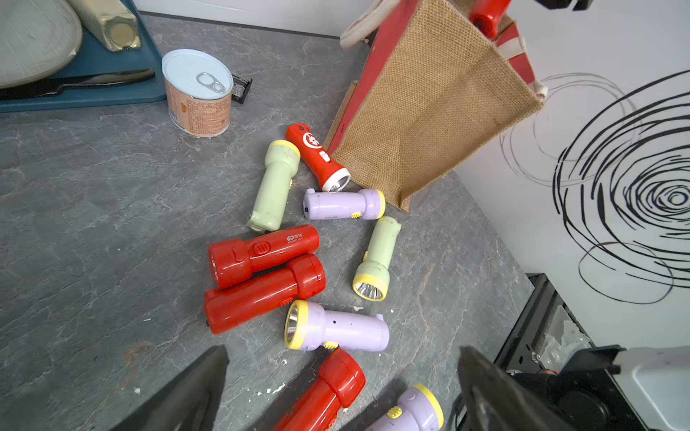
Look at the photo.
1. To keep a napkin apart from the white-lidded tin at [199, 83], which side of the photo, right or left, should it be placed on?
right
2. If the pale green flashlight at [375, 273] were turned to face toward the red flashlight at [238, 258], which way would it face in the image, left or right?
left
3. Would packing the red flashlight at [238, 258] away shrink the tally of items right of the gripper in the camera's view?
no
